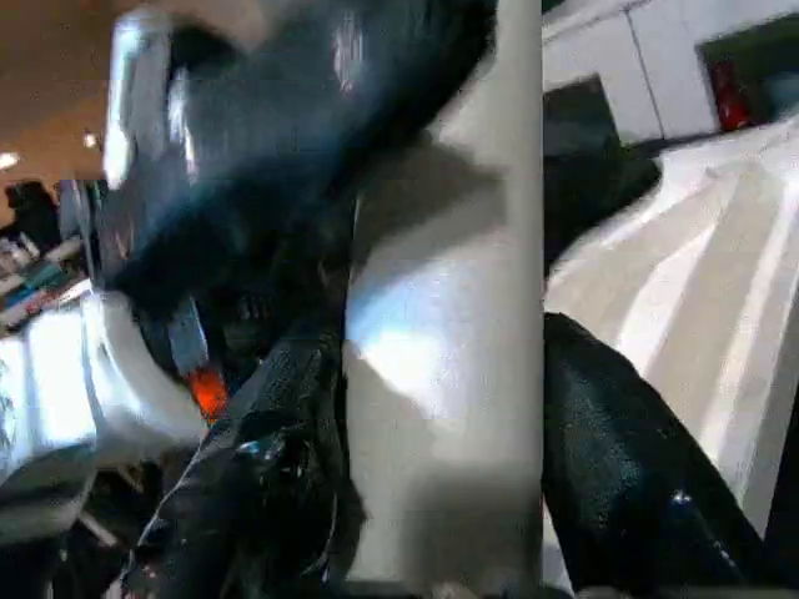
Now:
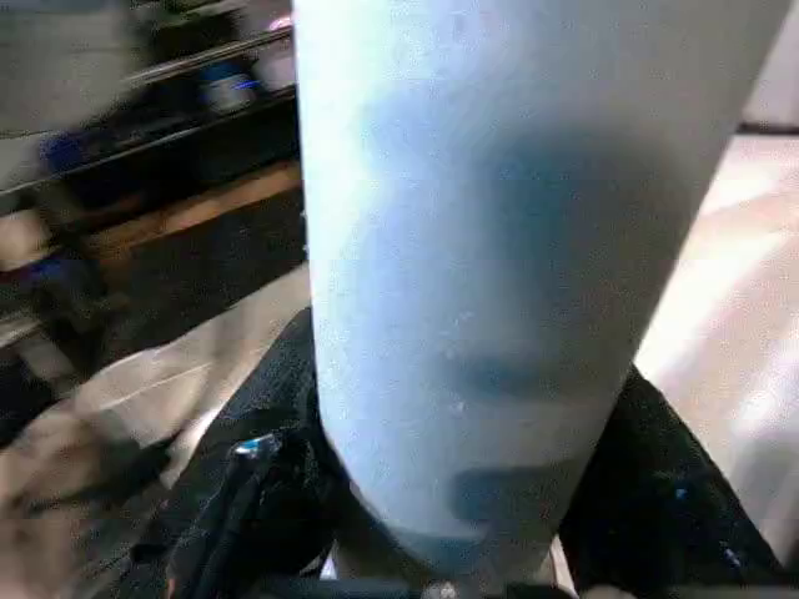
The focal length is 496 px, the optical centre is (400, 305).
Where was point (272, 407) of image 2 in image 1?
[278, 410]
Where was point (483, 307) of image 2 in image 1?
[355, 308]
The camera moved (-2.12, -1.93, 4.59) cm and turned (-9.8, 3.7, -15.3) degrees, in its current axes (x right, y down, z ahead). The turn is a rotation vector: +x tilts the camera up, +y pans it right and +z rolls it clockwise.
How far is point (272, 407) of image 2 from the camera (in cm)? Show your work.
Match in image 1: (278, 410)
Lens distortion: small
With the camera's turn undone = (278, 410) rotated by (9.8, -3.7, 15.3) degrees = (234, 286)
Parallax in y = 286 - 407 = -121 px
Pixels from centre = 286 - 305 = -19 px
Depth = (focal length * move down - pixels from centre * move ahead) / parallax = (496 * (-1.93) - (-19) * 4.59) / (-121) = (-957.28 - (-87.21)) / (-121) = -870.07 / (-121) = 7.2 cm
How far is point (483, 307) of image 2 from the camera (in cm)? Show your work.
Match in image 1: (355, 308)
Lens distortion: small
With the camera's turn undone = (355, 308) rotated by (9.8, -3.7, 15.3) degrees = (334, 206)
Parallax in x = 334 - 483 = -149 px
Pixels from centre = 334 - 400 = -66 px
Depth = (focal length * move right - pixels from centre * move ahead) / parallax = (496 * (-2.12) - (-66) * 4.59) / (-149) = (-1051.52 - (-302.94)) / (-149) = -748.58 / (-149) = 5.0 cm
